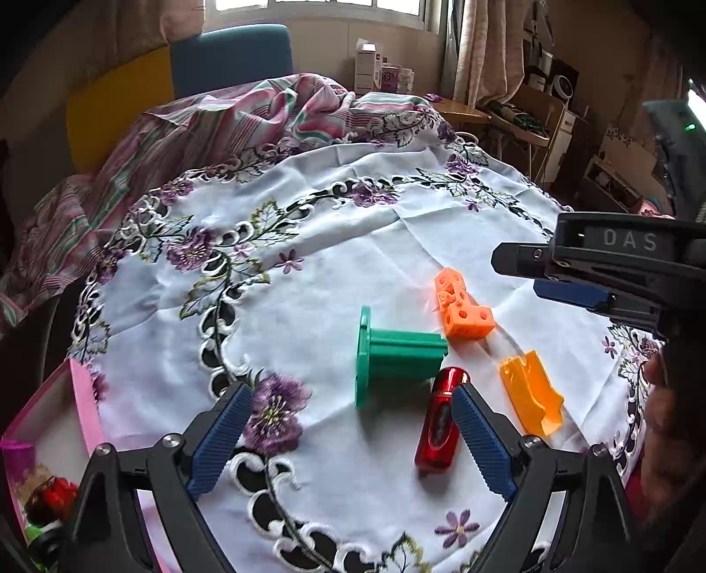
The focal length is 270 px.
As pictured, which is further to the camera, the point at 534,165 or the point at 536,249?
the point at 534,165

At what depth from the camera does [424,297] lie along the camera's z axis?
23.5 cm

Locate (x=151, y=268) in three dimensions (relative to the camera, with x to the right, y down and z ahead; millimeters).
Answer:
(-228, -46, 246)

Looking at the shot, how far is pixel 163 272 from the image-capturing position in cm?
24.2

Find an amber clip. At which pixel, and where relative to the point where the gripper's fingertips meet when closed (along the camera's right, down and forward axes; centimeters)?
(532, 397), offset (12.7, 2.7, 2.1)

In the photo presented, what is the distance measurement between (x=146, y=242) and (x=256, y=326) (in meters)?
0.221

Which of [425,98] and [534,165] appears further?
[534,165]

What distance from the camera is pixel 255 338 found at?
8.08 inches

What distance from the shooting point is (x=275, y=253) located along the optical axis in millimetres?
254

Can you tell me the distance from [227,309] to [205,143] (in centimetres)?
35.7

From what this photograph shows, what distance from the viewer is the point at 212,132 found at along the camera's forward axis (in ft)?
1.155

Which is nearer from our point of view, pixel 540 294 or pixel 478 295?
pixel 540 294

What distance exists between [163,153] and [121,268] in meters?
0.284

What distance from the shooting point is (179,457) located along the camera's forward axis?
6.2 centimetres

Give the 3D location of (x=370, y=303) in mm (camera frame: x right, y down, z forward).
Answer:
(17, -4, 229)

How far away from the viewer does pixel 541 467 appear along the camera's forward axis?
5.4 centimetres

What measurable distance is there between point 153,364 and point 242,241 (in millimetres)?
158

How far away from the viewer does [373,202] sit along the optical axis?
0.322 m
